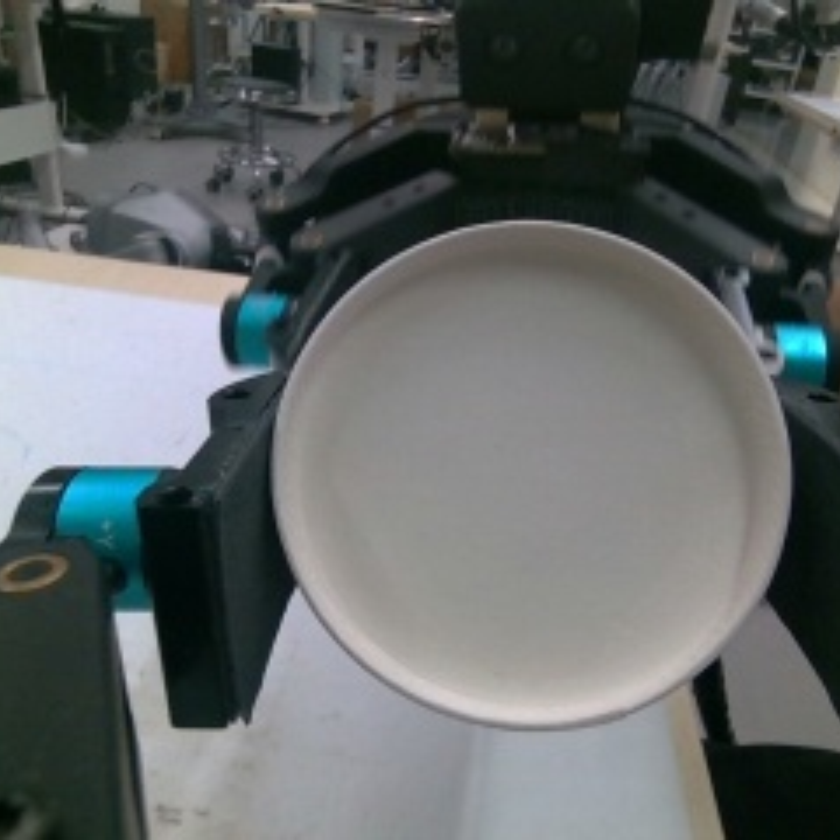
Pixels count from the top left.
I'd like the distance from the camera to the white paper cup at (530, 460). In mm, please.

About 90 mm.

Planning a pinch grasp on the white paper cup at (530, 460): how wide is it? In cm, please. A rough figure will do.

About 6 cm across.

